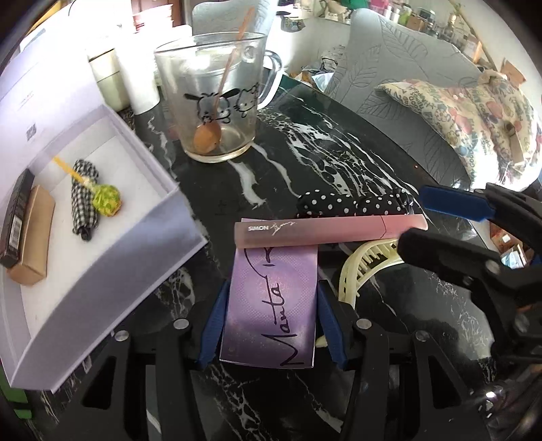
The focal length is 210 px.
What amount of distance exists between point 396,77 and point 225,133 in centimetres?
40.8

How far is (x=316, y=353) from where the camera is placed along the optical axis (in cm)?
10.9

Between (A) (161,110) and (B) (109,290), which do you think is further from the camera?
(A) (161,110)

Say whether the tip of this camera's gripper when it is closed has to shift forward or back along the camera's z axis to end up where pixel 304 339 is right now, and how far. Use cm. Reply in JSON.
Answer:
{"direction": "back", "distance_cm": 3.1}

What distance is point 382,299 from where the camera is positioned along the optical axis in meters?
0.127

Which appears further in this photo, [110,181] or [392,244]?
[110,181]

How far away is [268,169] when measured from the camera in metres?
0.178

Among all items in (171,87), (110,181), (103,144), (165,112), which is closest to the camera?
(171,87)

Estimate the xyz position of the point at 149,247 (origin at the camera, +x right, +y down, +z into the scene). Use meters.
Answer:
(-0.064, 0.009, 0.097)

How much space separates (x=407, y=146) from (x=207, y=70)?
15.50 inches

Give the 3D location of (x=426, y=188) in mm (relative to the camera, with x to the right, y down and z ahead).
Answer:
(105, -27, 108)

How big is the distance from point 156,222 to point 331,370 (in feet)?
0.430

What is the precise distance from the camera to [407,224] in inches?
4.52

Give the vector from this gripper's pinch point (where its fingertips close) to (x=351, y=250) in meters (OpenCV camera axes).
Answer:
(0.060, -0.020, 0.014)

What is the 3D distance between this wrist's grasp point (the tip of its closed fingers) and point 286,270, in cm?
2.0

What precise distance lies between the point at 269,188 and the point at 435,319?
179 millimetres

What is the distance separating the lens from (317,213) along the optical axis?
13.2 centimetres

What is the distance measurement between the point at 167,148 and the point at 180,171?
4.5 centimetres

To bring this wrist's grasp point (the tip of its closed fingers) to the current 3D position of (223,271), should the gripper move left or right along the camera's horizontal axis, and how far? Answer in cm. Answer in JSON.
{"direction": "left", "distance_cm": 3.0}

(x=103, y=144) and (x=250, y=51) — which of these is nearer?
(x=250, y=51)

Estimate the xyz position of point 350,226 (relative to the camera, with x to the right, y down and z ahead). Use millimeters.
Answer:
(47, -2, 115)

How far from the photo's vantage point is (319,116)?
0.769ft

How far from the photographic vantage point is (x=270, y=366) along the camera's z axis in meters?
0.092

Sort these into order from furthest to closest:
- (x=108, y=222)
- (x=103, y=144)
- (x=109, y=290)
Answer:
(x=103, y=144)
(x=108, y=222)
(x=109, y=290)

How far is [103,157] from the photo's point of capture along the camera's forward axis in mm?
178

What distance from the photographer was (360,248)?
12.1 cm
